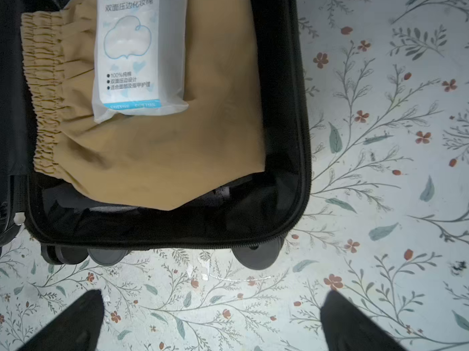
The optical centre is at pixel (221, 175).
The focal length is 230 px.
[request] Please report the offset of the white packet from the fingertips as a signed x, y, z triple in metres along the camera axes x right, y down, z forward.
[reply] (-0.066, -0.158, 0.110)
